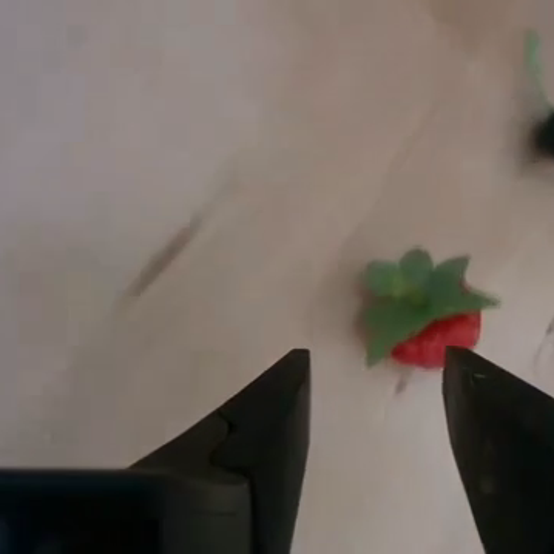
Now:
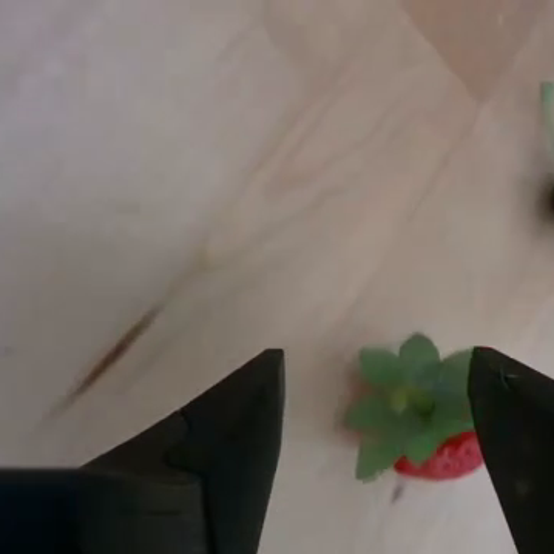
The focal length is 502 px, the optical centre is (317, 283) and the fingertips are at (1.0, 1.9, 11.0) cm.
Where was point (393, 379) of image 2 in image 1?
[395, 286]
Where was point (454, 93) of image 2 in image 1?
[445, 45]
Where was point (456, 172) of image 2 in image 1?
[448, 112]
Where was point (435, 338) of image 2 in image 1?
[432, 252]
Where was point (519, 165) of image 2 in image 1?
[506, 107]
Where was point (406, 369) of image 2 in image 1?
[406, 275]
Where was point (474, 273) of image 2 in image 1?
[466, 200]
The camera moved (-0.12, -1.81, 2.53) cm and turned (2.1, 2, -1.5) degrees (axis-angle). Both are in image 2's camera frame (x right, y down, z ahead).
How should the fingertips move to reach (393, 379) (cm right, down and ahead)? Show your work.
Same point in image 1: (395, 286)
Lens distortion: small
With the camera's turn undone = (395, 286) rotated by (-2.1, -2, 1.5) degrees = (377, 306)
Shift in y = 306 - 379 = -73 px
Pixels from centre = 306 - 283 = 23 px
Depth = (focal length * move down - pixels from centre * move ahead) / shift = (502 * (-1.81) - 23 * 2.53) / (-73) = (-908.62 - 58.19) / (-73) = -966.81 / (-73) = 13.2 cm
Right of the camera = (x - centre x) * depth / focal length = (393 - 317) * 13.2 / 502 = 2.0 cm
Down from the camera = (y - centre y) * depth / focal length = (379 - 283) * 13.2 / 502 = 2.5 cm
From the fingertips = (right, down, depth) - fingertips = (2.0, 2.5, 13.2) - (1.0, 1.9, 11.0) = (1.0, 0.6, 2.2) cm
If I closed now, would that point be between the fingertips? no
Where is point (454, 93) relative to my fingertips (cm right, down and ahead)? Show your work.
Same point in image 1: (445, 45)
Lens distortion: small
With the camera's turn undone = (445, 45) rotated by (-2.1, -2, 1.5) degrees = (430, 72)
Shift in x = 430 - 454 = -24 px
Pixels from centre = 430 - 317 = 113 px
Depth = (focal length * move right - pixels from centre * move ahead) / shift = (502 * (-0.12) - 113 * 2.53) / (-24) = (-60.24 - 285.89) / (-24) = -346.13 / (-24) = 14.4 cm
Right of the camera = (x - centre x) * depth / focal length = (454 - 317) * 14.4 / 502 = 3.9 cm
Down from the camera = (y - centre y) * depth / focal length = (93 - 283) * 14.4 / 502 = -5.5 cm
From the fingertips = (right, down, depth) - fingertips = (3.9, -5.5, 14.4) - (1.0, 1.9, 11.0) = (2.9, -7.4, 3.4) cm
If I closed now, would that point be between the fingertips? no
